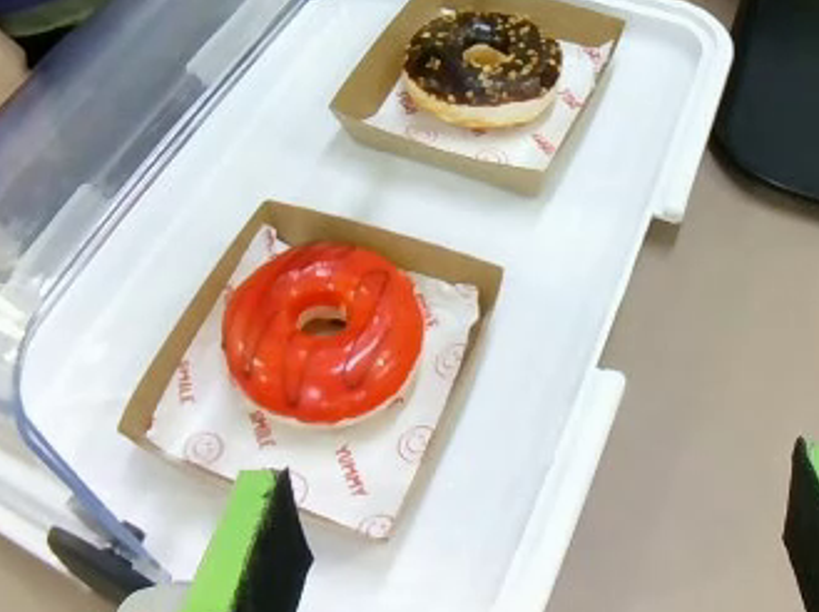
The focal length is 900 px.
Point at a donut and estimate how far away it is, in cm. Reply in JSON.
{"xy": [302, 376], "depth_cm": 37.9}
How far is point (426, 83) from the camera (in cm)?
50.6
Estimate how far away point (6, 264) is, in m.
0.24
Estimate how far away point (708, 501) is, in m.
0.38
